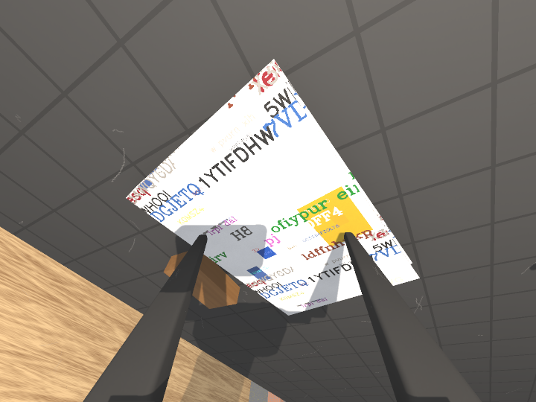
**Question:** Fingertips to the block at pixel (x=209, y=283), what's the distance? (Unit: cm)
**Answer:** 9.3

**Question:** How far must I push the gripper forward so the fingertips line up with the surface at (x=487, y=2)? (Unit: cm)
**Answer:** 1.5

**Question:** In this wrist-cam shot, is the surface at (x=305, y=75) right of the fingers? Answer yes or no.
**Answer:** Yes

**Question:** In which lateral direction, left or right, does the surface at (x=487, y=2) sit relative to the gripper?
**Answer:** right

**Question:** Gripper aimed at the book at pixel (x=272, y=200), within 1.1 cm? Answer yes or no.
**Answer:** No

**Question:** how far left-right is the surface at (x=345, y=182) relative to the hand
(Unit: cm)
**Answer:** 3.9 to the right

